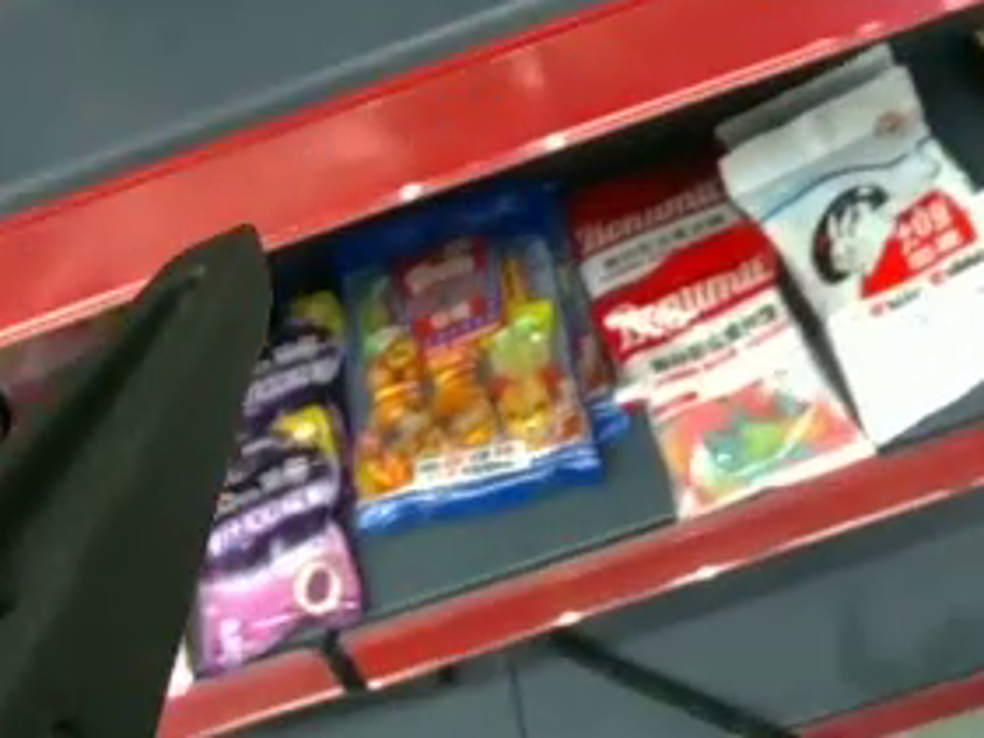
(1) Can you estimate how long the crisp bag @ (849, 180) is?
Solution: 20.7 cm
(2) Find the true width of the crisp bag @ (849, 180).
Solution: 12.4 cm
